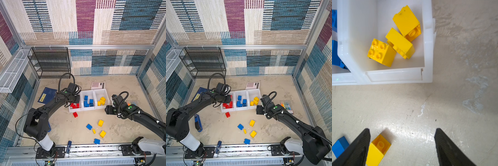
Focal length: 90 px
1. How far does the hand have to reach forward to get level with the loose yellow brick @ (378, 148)? Round it. Reply in plain English.
The approach depth from the fingertips to the loose yellow brick @ (378, 148) is about 4 centimeters.
2. Looking at this frame, should the TCP go left to align with the loose yellow brick @ (378, 148)?
Yes.
3. Along the tool's up/down axis, how far is the loose yellow brick @ (378, 148) from the gripper's pointing line? Round it. Reply in plain English.
From the hand camera's perspective, the loose yellow brick @ (378, 148) is offset from the gripper centerline by 9 centimeters down.
